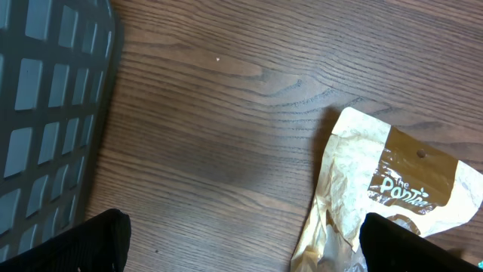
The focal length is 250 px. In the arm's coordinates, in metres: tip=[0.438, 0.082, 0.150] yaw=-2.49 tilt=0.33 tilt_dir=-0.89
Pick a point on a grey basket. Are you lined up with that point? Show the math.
Grey basket: pixel (61, 34)
Going straight down, the gripper lands at: (242, 150)
Offset right in the picture ≈ -0.103 m
Offset up in the picture ≈ 0.084 m
Picture right, in the arm's axes = (cos(yaw), sin(yaw)) = (cos(-2.49), sin(-2.49)) = (-0.795, -0.606)
Picture up, in the arm's axes = (-sin(yaw), cos(yaw)) = (0.606, -0.795)
Move = offset right × picture right + offset up × picture up = -0.103 × (-0.795, -0.606) + 0.084 × (0.606, -0.795) = (0.133, -0.004) m
New position = tip + move = (0.438, 0.082) + (0.133, -0.004) = (0.571, 0.078) m
Distance to move = √(0.133² + (-0.004)²) = 0.133 m
Lined up (within 0.02 m)? 0.133 ≥ 0.02, so no
